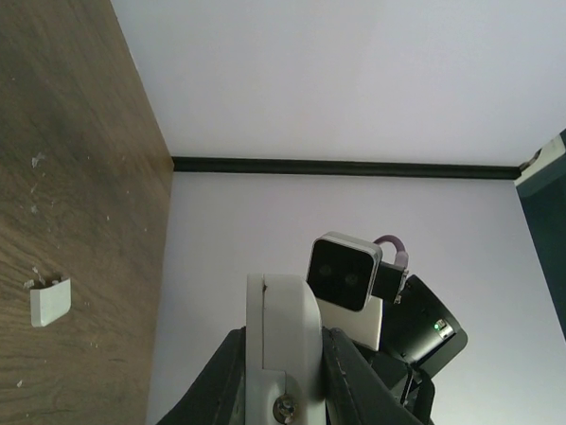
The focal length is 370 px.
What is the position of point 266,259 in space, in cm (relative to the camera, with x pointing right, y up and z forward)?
(-4.0, -11.3, 88.5)

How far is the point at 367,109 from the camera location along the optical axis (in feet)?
2.61

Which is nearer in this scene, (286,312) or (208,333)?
(286,312)

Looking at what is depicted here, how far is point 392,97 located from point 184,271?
0.59 metres

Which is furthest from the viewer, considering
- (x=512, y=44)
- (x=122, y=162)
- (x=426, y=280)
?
(x=426, y=280)

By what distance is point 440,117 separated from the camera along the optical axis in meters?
0.82

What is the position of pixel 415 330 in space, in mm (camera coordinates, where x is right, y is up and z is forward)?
(106, -94, 294)

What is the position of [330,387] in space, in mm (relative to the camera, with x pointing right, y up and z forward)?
(10, -37, 77)

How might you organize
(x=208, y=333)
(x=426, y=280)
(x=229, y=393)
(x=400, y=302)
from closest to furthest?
(x=229, y=393) < (x=400, y=302) < (x=208, y=333) < (x=426, y=280)

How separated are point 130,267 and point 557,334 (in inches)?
37.67

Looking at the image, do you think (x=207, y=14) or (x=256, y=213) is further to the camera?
(x=256, y=213)

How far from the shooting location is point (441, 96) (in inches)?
29.91

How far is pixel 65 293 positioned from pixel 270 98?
0.53 metres

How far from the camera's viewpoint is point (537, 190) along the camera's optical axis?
2.78m

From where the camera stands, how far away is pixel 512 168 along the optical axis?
103.1cm

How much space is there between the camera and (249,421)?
0.08 metres

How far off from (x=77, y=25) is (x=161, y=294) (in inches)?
22.61

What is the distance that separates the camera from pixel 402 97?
2.494ft

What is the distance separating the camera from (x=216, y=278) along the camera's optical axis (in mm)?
856

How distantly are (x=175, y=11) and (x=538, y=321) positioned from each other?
100.9cm

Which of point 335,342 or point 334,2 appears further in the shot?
point 334,2

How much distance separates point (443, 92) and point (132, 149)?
608 mm

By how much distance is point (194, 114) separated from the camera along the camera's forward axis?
0.79 meters
